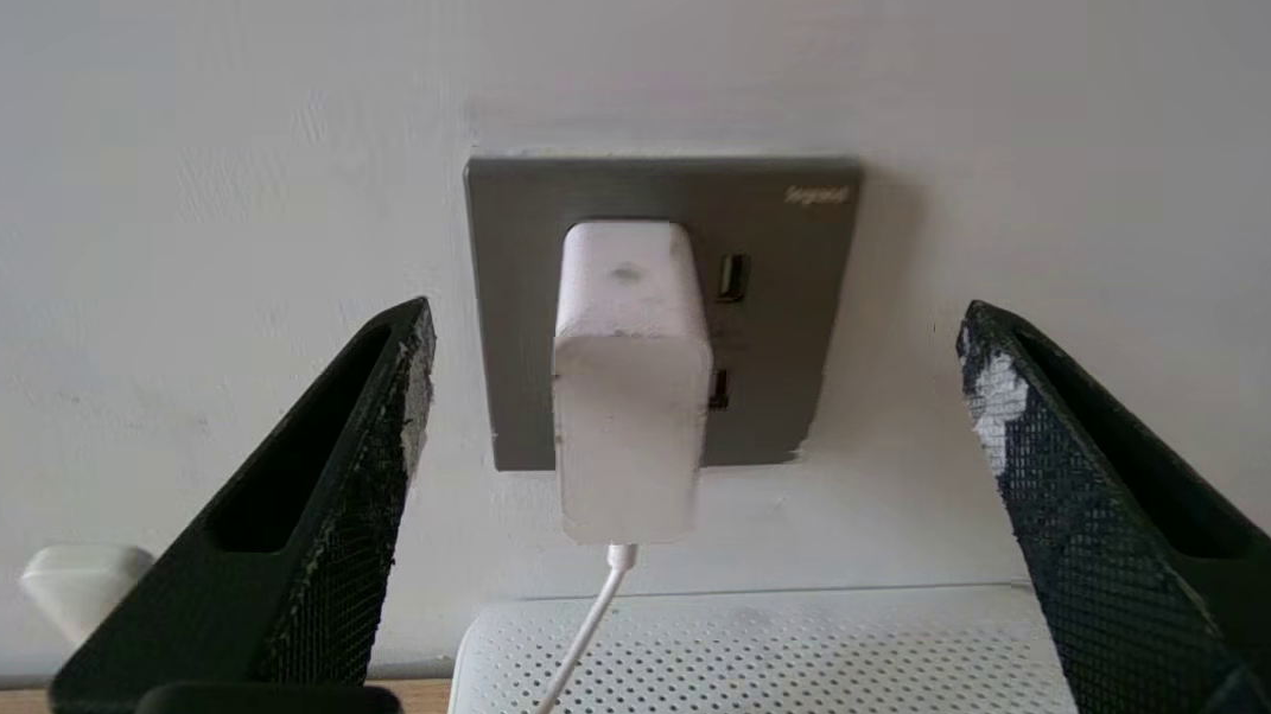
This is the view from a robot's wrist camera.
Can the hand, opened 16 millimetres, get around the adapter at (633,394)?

no

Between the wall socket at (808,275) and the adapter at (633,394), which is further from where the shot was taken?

The wall socket.

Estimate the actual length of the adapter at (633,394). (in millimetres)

It's 67 millimetres long.

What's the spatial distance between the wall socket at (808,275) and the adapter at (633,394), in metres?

I'd say 0.062 metres.

